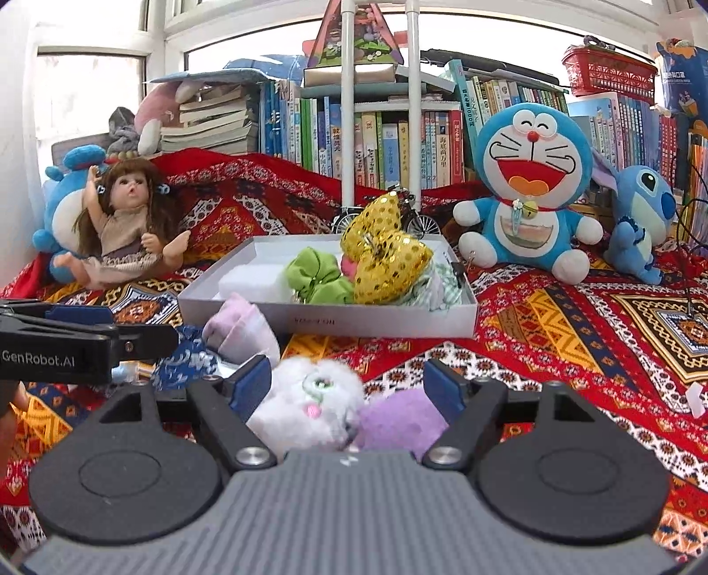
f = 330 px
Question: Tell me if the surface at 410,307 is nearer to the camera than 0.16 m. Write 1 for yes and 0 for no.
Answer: 0

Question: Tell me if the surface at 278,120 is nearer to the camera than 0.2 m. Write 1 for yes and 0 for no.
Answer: 0

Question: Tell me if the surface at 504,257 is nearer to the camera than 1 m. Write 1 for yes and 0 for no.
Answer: 1

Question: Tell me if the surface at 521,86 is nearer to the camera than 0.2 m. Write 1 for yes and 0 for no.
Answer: 0

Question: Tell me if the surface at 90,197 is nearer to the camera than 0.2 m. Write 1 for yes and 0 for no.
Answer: 0

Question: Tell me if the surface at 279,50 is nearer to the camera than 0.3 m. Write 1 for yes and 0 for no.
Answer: 0

